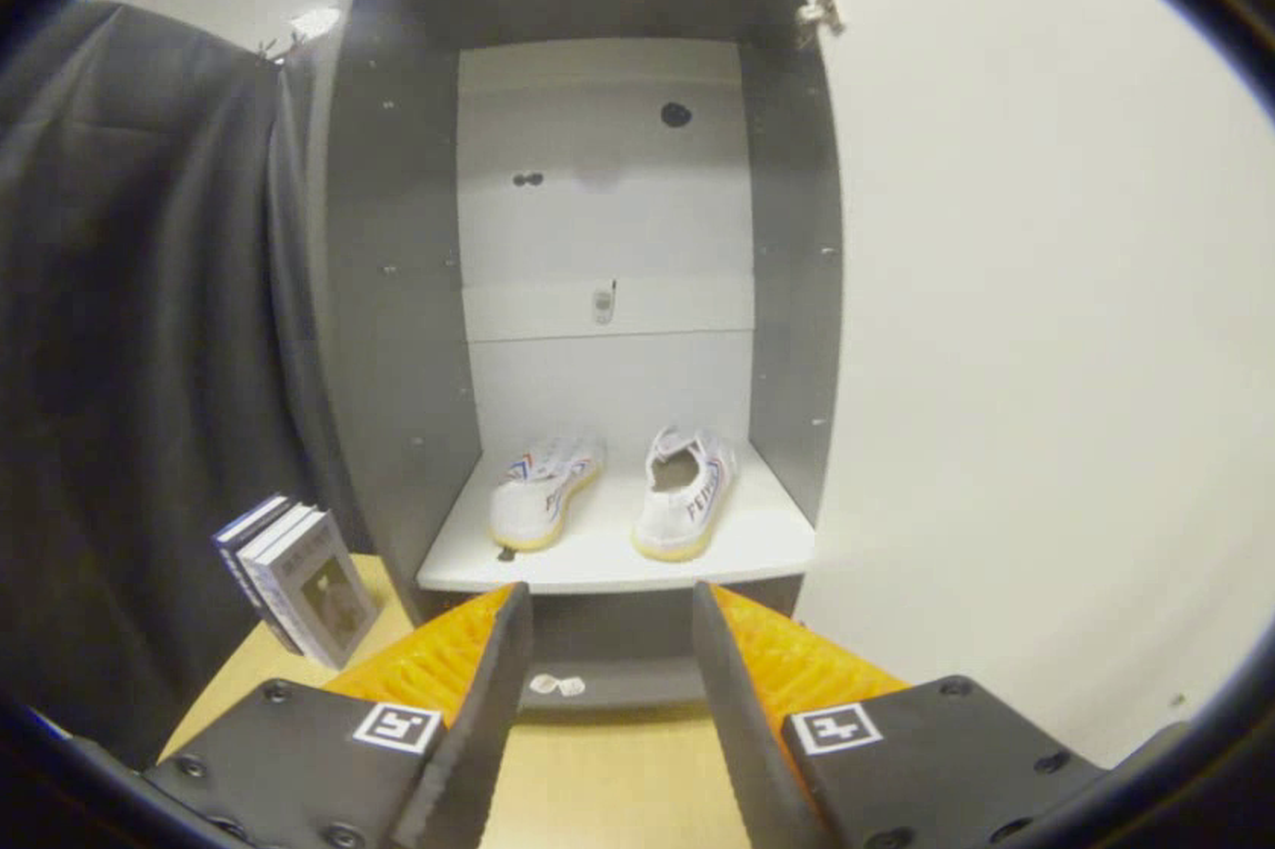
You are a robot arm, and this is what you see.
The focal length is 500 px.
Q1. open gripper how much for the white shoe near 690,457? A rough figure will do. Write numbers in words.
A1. Six centimetres.

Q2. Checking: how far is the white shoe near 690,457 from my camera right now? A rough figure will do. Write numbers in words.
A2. Forty-seven centimetres.

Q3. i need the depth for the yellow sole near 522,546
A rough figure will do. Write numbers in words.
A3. Thirty-eight centimetres.

